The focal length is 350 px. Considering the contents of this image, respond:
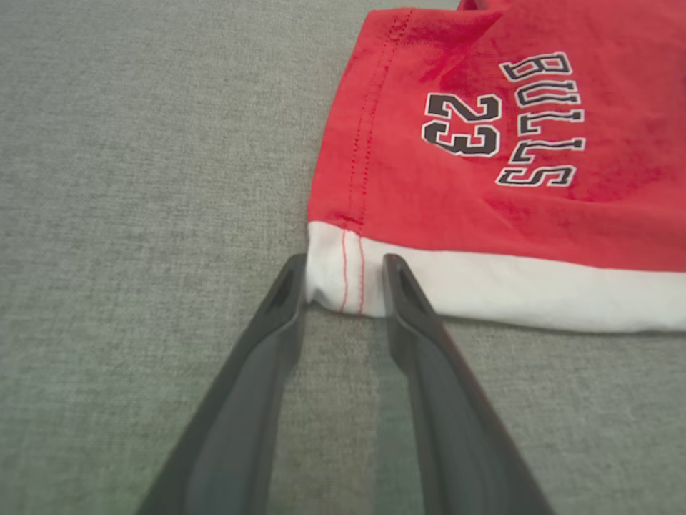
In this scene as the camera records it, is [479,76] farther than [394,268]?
Yes

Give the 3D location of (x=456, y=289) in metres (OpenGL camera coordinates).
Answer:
(0.035, -0.010, -0.108)

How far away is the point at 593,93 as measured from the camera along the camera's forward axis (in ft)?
0.450

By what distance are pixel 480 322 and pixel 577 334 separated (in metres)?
0.030

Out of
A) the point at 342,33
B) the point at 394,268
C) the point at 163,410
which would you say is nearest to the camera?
the point at 163,410

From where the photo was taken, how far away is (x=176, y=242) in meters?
0.097

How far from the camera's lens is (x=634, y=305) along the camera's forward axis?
4.47 inches

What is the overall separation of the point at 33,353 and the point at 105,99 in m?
0.092

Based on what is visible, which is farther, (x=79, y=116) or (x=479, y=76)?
(x=479, y=76)

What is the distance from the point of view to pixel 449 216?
0.389 ft

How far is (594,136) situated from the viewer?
0.133 metres

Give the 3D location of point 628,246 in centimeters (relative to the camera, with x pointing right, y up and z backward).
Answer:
(10.1, 0.4, -12.2)

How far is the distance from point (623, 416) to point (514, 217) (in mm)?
66

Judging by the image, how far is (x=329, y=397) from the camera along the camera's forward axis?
8.5cm

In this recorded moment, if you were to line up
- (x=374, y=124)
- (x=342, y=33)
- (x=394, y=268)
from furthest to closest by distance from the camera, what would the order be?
(x=342, y=33) > (x=374, y=124) > (x=394, y=268)

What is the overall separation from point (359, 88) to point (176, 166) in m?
0.079

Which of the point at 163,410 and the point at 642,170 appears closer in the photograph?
the point at 163,410

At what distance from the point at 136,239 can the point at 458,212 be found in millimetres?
100

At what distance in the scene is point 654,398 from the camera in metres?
0.099

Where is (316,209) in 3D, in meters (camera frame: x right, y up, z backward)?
(-0.008, 0.015, -0.112)

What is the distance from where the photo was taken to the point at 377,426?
3.29 inches

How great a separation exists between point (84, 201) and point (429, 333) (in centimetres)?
10.1

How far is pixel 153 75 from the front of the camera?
13.3 centimetres
